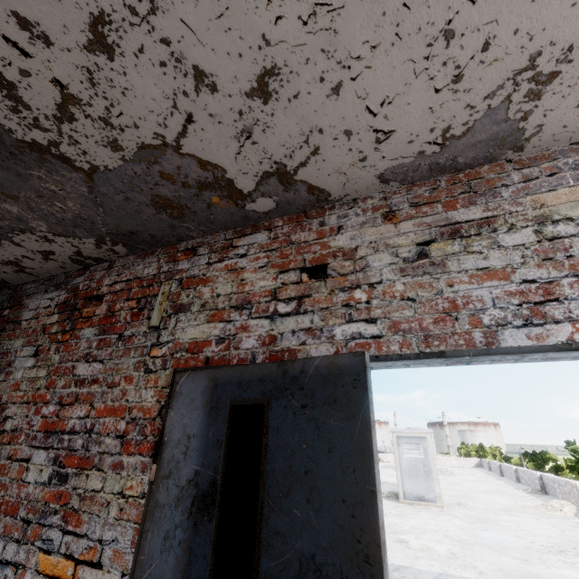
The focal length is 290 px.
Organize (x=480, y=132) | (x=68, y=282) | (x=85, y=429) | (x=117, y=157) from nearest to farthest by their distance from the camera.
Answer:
(x=480, y=132), (x=117, y=157), (x=85, y=429), (x=68, y=282)

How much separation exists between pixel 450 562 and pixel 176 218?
282 inches

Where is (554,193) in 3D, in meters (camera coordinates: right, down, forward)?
(1.25, -0.46, 1.37)

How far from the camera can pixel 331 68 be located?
1190mm

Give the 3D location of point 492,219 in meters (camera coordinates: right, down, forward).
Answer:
(1.00, -0.35, 1.43)

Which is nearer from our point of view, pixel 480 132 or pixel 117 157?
pixel 480 132

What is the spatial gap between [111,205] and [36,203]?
0.51 m

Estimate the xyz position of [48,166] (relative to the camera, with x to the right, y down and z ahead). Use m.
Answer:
(-1.41, -0.72, 1.69)

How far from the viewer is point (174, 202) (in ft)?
6.27

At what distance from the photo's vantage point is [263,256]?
1.90 metres

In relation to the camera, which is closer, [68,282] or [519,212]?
[519,212]

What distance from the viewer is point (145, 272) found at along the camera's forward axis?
2320 millimetres

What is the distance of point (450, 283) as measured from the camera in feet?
4.50

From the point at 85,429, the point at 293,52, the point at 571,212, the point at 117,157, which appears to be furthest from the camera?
the point at 85,429

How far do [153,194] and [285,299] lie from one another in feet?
3.59

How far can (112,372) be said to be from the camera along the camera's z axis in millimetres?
1971

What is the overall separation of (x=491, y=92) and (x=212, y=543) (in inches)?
88.1

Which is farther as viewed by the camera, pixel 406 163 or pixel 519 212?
pixel 406 163

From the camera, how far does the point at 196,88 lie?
50.3 inches

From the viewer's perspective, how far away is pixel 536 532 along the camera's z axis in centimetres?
717

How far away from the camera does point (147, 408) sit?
5.67ft

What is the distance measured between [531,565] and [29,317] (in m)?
8.50

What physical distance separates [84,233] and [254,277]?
1.47 m
